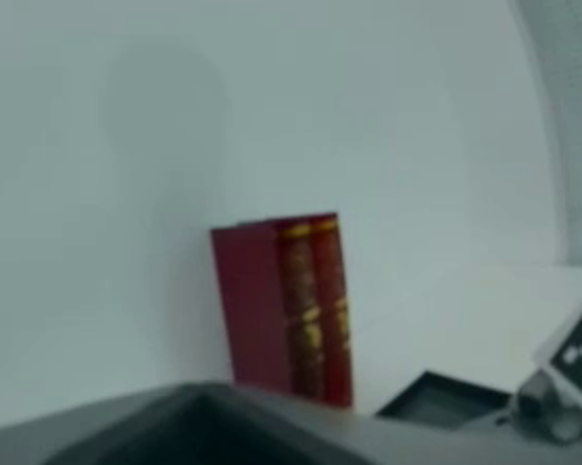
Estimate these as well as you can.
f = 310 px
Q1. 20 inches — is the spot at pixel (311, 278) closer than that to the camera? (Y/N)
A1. Y

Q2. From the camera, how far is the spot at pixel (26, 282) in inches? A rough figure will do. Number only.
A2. 12

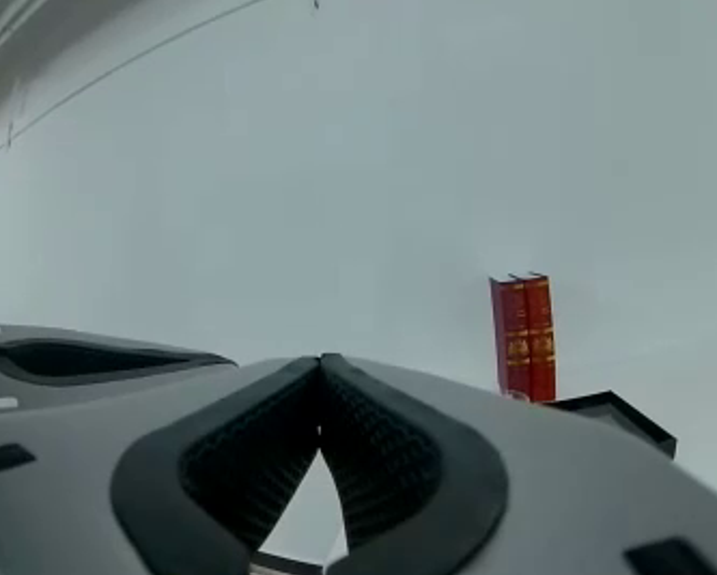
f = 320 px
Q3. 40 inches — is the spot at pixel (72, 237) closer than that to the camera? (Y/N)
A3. N

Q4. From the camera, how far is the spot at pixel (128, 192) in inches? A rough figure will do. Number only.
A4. 43

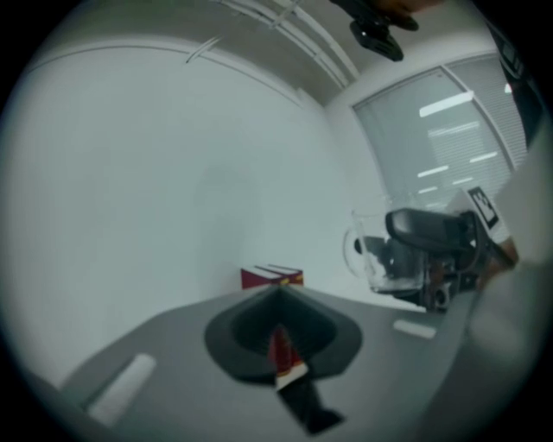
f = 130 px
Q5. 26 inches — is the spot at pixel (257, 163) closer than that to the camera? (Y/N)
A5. Y

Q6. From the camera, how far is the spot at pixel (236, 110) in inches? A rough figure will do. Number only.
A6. 18

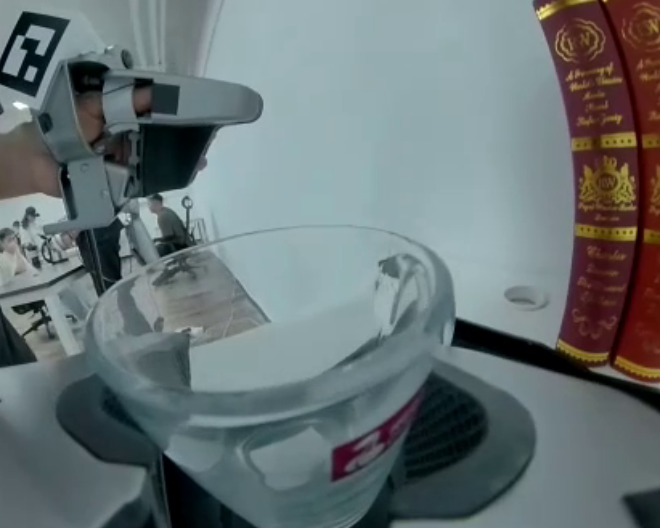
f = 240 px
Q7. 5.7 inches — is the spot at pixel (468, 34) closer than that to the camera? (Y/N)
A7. N

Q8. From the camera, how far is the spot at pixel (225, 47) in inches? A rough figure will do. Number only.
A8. 38

